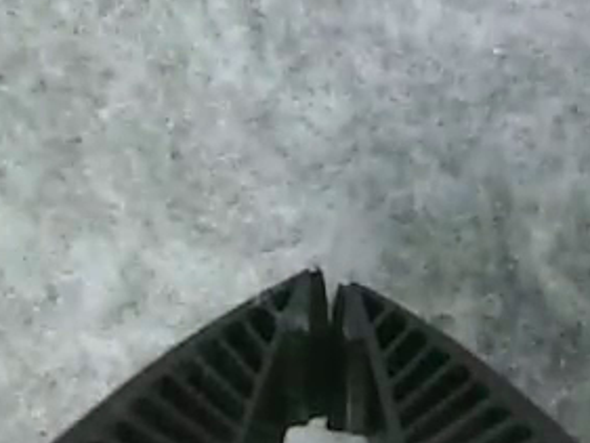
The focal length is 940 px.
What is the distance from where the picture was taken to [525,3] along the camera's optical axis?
13.7 centimetres

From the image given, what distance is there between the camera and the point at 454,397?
0.346ft

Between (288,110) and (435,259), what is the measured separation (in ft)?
0.10

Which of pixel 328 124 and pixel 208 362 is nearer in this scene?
pixel 208 362

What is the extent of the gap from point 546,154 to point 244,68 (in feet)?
0.16

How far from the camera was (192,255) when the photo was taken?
0.15 metres

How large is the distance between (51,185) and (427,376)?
69 mm

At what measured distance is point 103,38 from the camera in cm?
15.1

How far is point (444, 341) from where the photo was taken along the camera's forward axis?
0.12 meters

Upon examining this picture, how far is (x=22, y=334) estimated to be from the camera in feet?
0.50

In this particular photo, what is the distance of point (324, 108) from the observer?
0.14 metres

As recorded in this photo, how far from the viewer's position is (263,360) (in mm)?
118

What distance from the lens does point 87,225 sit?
0.492 ft

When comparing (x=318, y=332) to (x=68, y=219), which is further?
(x=68, y=219)

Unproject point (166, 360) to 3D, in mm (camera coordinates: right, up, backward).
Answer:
(-14, -16, -112)

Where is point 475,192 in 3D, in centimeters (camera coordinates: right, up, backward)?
(2.6, 0.4, -13.7)

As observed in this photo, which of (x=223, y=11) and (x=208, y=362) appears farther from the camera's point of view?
(x=223, y=11)

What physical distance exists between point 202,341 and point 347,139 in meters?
0.04

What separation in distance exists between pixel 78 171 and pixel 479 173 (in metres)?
0.06

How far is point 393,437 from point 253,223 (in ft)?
0.17

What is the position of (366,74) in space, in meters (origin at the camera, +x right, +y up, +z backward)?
(0.011, 0.022, -0.142)
